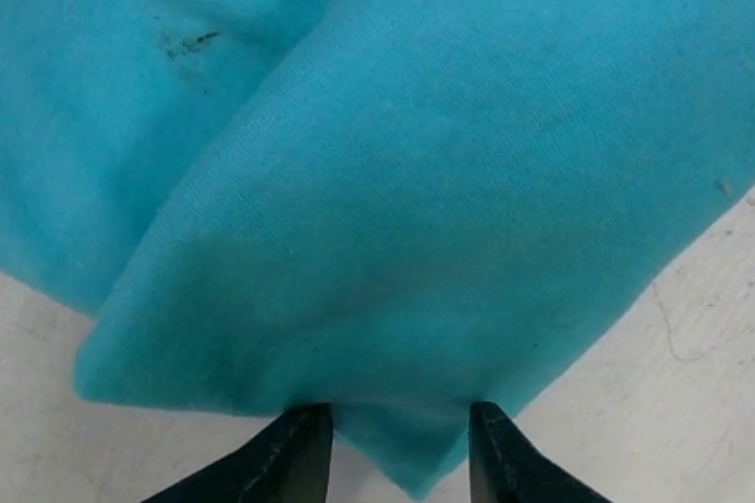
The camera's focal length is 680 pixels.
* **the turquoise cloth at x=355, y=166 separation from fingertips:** 6.5 cm
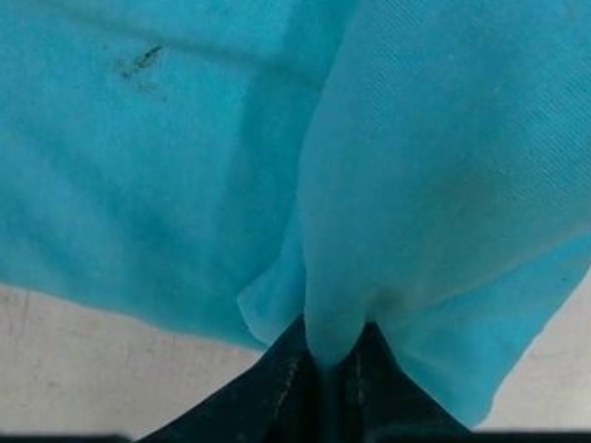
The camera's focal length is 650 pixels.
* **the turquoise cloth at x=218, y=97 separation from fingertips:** 5.8 cm
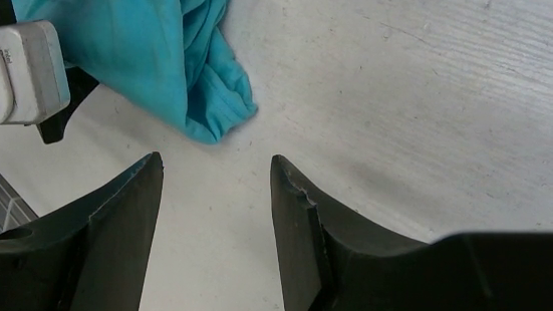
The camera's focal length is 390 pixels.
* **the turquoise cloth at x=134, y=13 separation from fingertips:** 14.2 cm
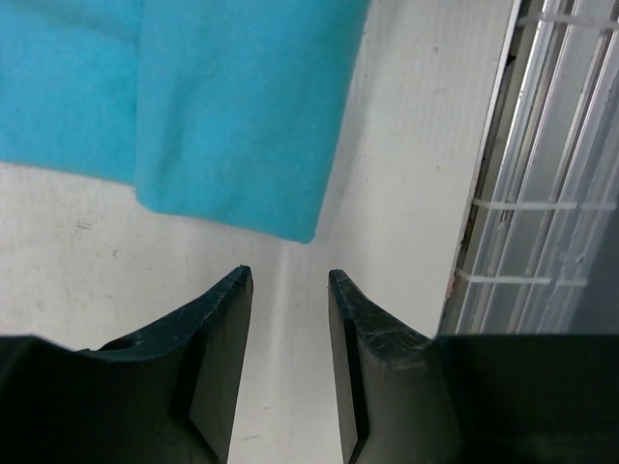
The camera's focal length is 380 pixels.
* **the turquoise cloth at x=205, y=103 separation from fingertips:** 8.6 cm
